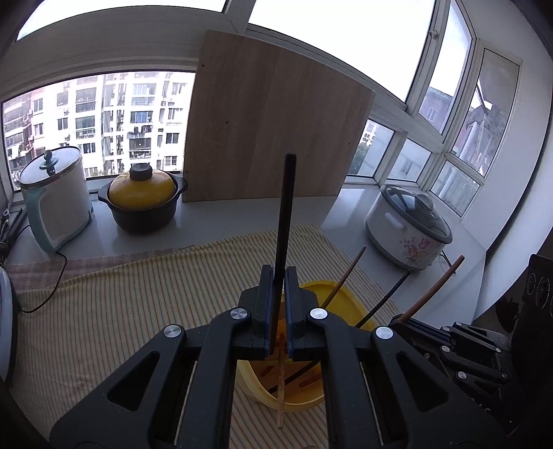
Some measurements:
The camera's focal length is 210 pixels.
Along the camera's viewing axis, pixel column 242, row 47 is 34 cm out.
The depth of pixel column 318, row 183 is 70 cm.
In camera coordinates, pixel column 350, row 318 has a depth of 22 cm.
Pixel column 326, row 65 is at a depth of 45 cm.
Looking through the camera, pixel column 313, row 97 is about 49 cm away.
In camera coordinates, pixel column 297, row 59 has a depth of 41 cm.
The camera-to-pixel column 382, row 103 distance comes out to 66 cm.
